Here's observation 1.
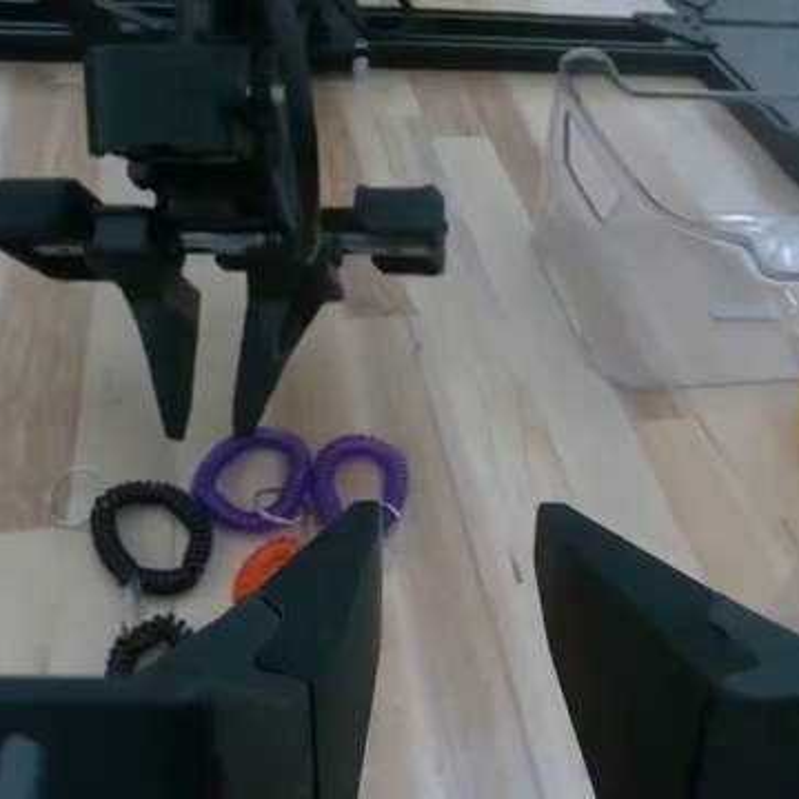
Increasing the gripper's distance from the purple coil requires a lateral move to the right.
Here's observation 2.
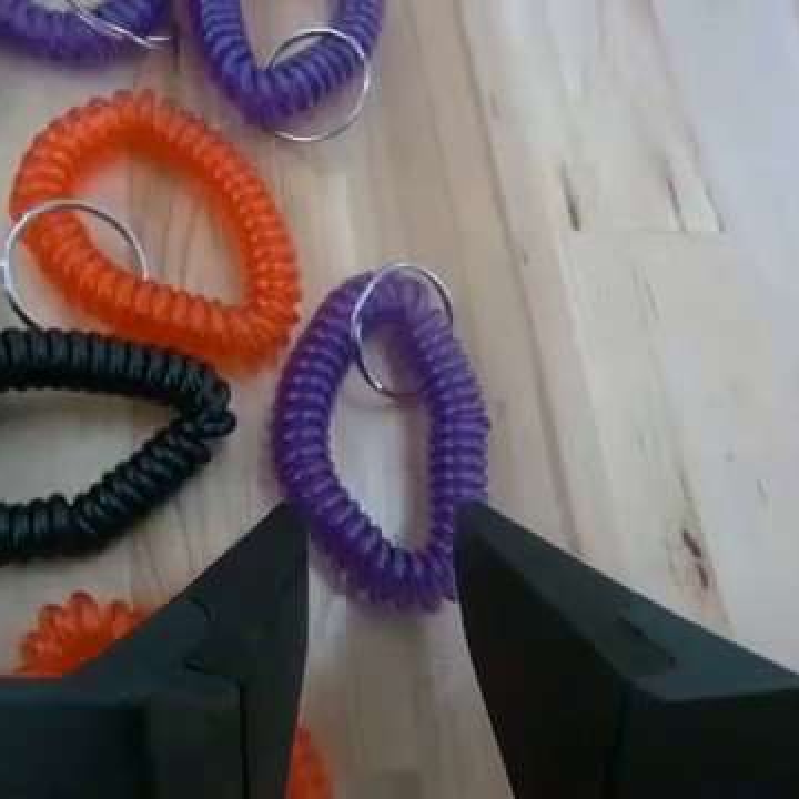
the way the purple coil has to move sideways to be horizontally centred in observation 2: right.
